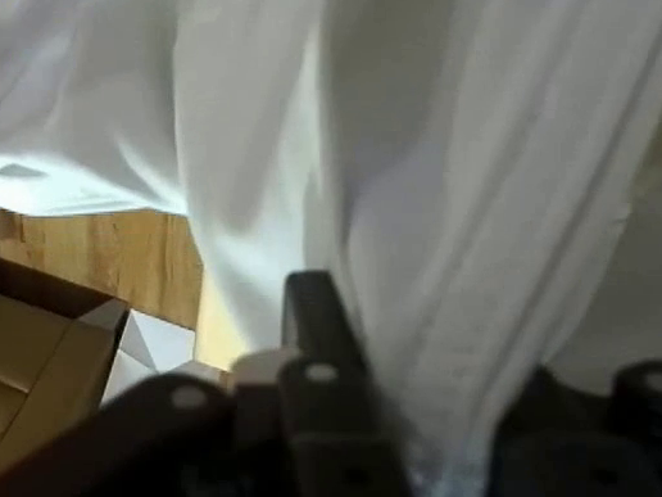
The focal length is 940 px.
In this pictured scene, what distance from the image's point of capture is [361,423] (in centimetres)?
11.5

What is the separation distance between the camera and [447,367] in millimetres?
141

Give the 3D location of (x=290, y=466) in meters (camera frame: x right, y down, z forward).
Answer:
(-0.005, 0.024, 0.102)

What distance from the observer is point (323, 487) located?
0.098m

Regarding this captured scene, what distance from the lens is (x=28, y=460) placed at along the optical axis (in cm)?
10.5

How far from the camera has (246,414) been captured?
0.122 m

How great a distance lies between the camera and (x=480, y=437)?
0.127 metres

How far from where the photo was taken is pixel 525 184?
13.8 cm

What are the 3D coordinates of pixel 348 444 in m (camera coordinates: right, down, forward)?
(0.002, 0.022, 0.105)

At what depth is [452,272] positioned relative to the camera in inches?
5.41

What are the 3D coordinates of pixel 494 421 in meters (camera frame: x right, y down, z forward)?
(0.020, 0.022, 0.126)

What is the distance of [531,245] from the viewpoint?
0.135 metres
